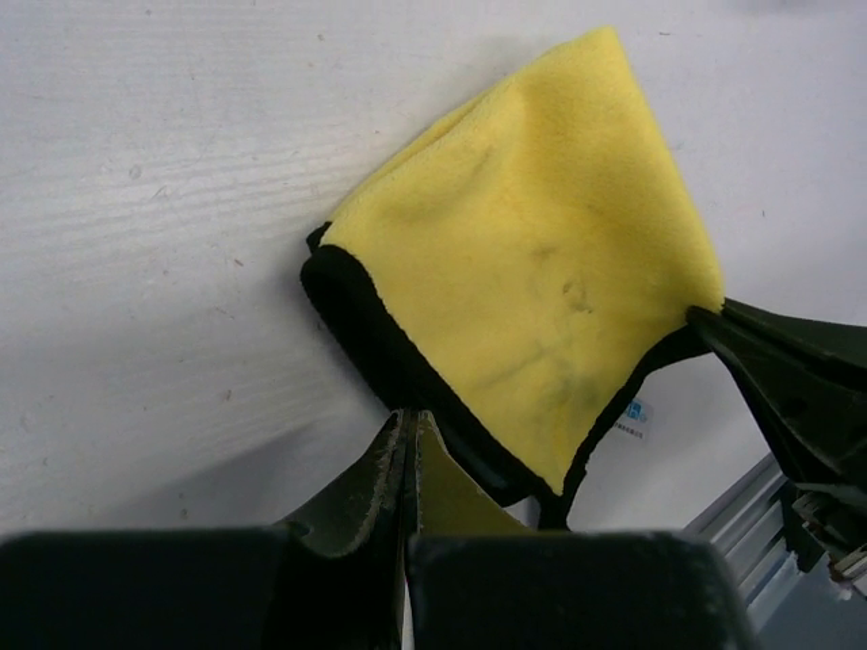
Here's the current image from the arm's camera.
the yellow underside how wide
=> 0.122 metres or so.
